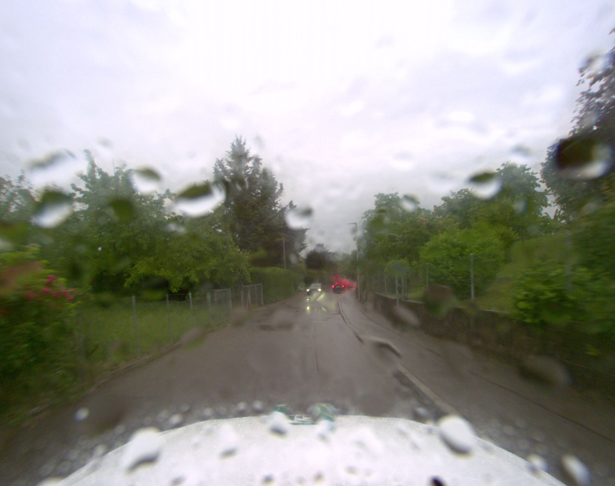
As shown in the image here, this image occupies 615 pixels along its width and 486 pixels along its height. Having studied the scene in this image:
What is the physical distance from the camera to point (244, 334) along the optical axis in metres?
9.97

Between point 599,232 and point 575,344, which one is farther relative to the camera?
point 599,232

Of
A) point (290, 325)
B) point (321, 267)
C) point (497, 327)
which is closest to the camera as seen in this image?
point (497, 327)

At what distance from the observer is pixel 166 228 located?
17.5 meters

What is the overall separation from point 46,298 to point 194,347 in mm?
4451

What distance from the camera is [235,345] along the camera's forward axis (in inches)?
327

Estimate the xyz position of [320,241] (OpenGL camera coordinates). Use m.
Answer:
(2.54, 0.06, -68.97)

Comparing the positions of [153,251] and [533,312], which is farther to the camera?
[153,251]

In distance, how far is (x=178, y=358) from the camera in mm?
6787

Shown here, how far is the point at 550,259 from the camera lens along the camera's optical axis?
16.7 feet

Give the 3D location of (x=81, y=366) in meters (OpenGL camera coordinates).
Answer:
(-3.39, -1.82, -4.84)

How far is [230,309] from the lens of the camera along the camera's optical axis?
49.0 feet

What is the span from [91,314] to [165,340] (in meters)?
3.12

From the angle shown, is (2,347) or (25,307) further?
(25,307)

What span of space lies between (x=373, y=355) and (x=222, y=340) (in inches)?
160

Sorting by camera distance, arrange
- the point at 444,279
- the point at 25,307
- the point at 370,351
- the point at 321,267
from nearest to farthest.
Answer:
the point at 25,307, the point at 370,351, the point at 444,279, the point at 321,267

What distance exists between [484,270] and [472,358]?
156 inches

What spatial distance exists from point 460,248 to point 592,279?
4.69 meters

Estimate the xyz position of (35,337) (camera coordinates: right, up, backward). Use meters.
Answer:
(-3.26, -1.11, -3.89)

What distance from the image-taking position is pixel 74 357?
4.75m

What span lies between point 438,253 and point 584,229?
4.43 meters

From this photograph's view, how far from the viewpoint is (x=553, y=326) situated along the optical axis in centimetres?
450

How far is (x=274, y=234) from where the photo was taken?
40727 millimetres
